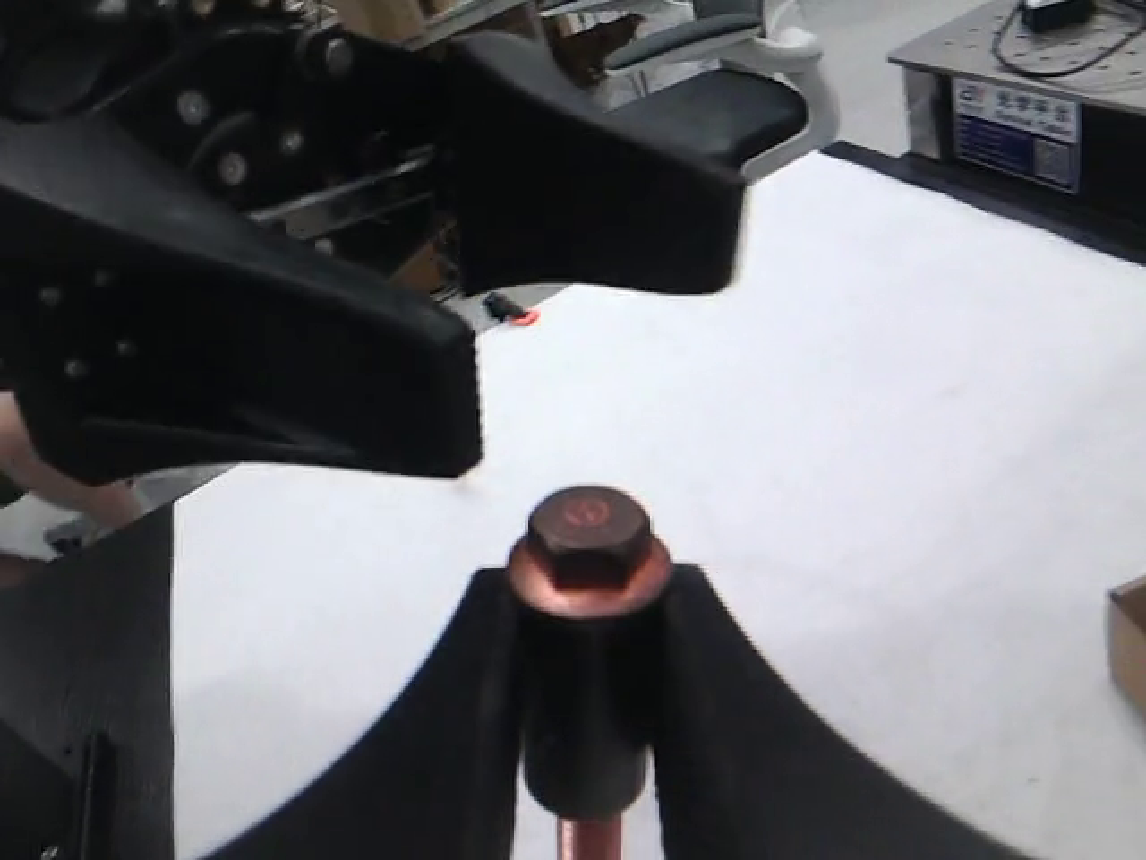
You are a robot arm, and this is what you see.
the bolt near 591,533 depth value ... 10 centimeters
depth of the white sheet near 889,434 ... 48 centimeters
measured distance the bolt near 591,533 to the white sheet near 889,434 ... 42 centimeters
